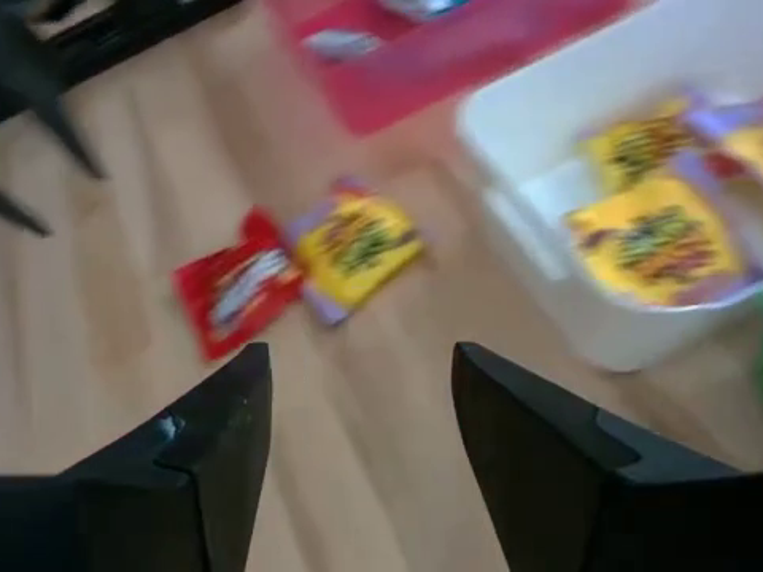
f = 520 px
Query: Suppose someone exchanges the positions of the yellow packet seen at <355, 237> and the red packet seen at <239, 285>; where would the yellow packet seen at <355, 237> sit relative to the red packet seen at <239, 285> in the photo, right or left?
(a) left
(b) right
Result: (a)
Query: If the camera panned left, would the white bin seen at <739, 48>'s distance from the centre of the view grow?
(a) no
(b) yes
Result: (b)
Query: If the gripper is at the image centre, which way, left or right, must it move in the image to get away from the white bin seen at <739, 48>?
(a) right
(b) left
Result: (b)
Query: A mislabeled point sits on the yellow packet seen at <355, 237> although it was supposed to mark the red packet seen at <239, 285>. Is the mistake an offset to the left or right?
(a) right
(b) left
Result: (a)
